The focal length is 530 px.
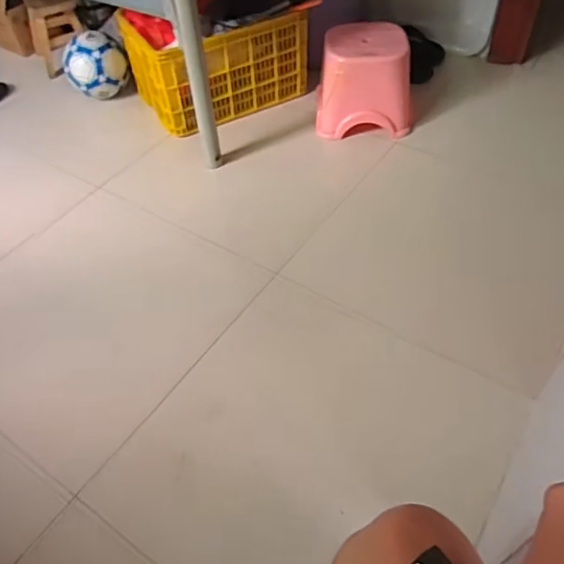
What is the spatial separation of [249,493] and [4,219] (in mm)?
1462

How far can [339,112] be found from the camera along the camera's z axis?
143.7cm

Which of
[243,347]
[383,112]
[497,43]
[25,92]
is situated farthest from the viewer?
[25,92]

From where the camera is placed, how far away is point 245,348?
42.31 inches

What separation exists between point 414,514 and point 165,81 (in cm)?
133.5

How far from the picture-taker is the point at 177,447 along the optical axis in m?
0.956

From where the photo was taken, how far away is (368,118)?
1429 mm

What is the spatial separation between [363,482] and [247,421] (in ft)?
0.757

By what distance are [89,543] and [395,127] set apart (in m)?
1.216

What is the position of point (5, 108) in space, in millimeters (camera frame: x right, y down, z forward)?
(-963, -607, 1834)

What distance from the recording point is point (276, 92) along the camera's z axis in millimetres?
1611

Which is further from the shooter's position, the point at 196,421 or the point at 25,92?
the point at 25,92

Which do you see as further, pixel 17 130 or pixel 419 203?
pixel 17 130

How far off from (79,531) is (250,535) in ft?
0.949

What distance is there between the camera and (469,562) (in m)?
0.383

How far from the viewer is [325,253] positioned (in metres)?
1.341

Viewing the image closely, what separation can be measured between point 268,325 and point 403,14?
124.9cm

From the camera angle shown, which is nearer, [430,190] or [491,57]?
[430,190]

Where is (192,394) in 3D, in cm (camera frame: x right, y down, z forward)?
(-17.1, 21.3, 99.9)

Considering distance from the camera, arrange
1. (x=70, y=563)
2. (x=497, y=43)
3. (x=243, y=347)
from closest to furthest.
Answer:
(x=70, y=563)
(x=243, y=347)
(x=497, y=43)

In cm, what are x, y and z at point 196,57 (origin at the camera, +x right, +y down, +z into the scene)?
(-19.7, -52.0, 121.7)

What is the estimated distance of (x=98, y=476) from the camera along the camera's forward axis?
92.0 cm

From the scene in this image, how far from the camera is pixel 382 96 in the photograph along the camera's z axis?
1.397m
